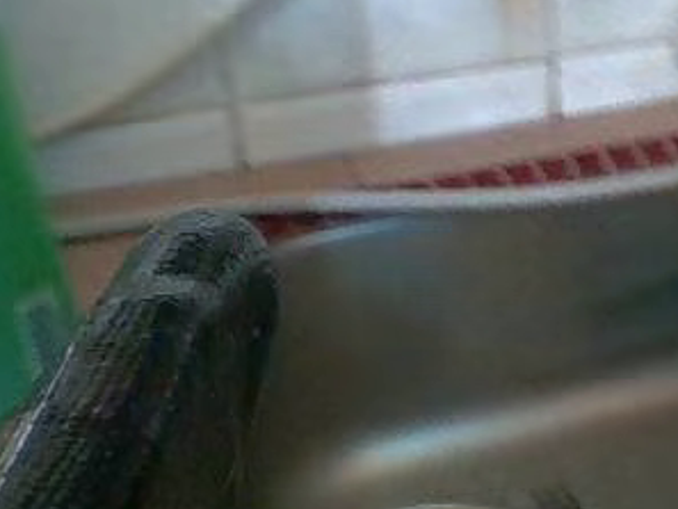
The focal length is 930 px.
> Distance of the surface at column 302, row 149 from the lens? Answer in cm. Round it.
Maybe 52 cm.
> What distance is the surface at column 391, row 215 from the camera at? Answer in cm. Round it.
Approximately 45 cm.
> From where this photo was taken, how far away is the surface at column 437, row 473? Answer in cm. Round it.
I'd estimate 49 cm.
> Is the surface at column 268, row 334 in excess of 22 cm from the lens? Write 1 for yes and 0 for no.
0
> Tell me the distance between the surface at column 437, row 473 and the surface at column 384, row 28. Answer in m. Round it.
Close to 0.24 m.
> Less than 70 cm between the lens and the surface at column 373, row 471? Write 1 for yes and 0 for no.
1
